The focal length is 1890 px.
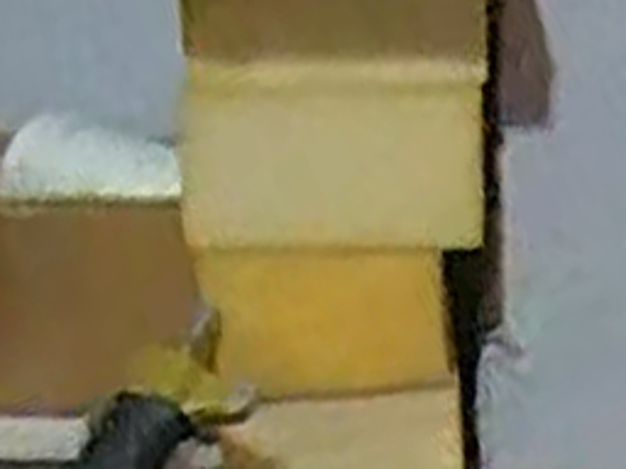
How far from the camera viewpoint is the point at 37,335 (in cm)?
127.1

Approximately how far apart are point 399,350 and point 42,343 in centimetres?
39.0

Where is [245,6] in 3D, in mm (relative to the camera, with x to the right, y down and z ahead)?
(-29, -100, 826)

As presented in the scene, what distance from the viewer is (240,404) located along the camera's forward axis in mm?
928

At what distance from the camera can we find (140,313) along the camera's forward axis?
4.417 feet

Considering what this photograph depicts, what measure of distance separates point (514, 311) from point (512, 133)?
0.327 feet

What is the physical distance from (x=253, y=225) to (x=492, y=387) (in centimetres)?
17.9

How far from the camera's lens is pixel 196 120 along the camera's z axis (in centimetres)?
87.8

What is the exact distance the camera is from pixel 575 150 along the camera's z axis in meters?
1.005

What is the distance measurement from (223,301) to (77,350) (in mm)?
438

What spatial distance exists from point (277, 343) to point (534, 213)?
161 millimetres

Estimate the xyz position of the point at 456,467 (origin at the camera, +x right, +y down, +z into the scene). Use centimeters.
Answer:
(7.5, 12.2, 99.9)

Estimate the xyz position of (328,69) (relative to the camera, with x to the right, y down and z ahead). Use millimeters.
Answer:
(7, -77, 878)

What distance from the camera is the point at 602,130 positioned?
1014 millimetres

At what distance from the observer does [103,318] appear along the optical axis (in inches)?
51.00

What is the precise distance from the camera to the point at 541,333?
101.8 cm

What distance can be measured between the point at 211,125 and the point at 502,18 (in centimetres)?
16.8

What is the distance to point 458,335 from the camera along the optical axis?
986mm
